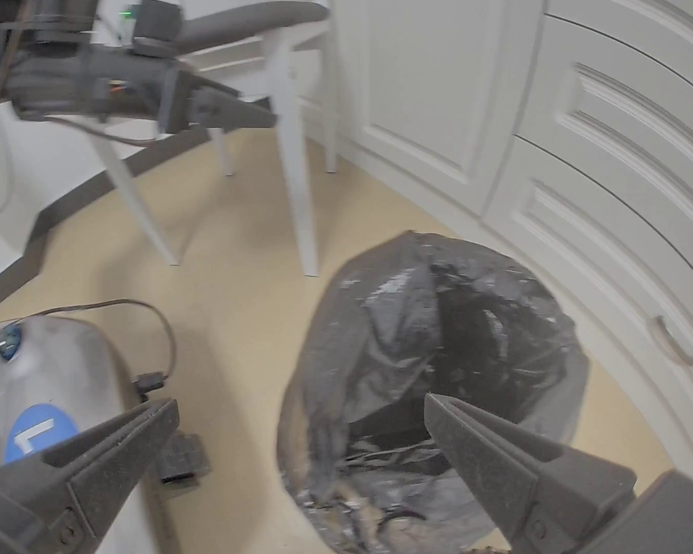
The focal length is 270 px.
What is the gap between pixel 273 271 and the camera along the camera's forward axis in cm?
53.9

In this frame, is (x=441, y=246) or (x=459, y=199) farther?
(x=459, y=199)

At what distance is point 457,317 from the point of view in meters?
0.242

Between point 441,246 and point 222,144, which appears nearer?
point 441,246

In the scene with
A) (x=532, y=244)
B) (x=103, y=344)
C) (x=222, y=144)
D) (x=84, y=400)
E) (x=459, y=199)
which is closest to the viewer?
(x=84, y=400)

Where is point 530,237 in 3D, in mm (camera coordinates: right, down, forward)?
(326, -66, 434)

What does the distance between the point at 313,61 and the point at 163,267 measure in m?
0.675

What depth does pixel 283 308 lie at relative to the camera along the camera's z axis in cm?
48.7

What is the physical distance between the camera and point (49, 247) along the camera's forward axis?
591 millimetres

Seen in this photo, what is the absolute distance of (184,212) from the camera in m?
0.660

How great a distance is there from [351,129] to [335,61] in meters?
0.179

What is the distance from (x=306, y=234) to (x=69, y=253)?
820 millimetres

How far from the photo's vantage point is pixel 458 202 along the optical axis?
0.534 metres

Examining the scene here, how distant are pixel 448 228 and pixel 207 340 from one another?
55.9cm

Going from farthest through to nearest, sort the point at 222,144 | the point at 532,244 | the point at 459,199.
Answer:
the point at 222,144 → the point at 459,199 → the point at 532,244

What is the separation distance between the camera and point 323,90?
0.562m

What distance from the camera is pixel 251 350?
0.436m

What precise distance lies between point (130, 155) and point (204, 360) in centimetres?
88.1

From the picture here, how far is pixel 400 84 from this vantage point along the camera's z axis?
18.44 inches

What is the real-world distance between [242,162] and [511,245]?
802mm

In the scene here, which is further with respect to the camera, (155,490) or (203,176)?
(203,176)

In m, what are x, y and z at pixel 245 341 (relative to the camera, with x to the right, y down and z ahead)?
(-0.175, 0.115, 0.445)

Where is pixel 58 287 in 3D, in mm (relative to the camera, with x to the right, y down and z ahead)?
(-815, 38, 498)
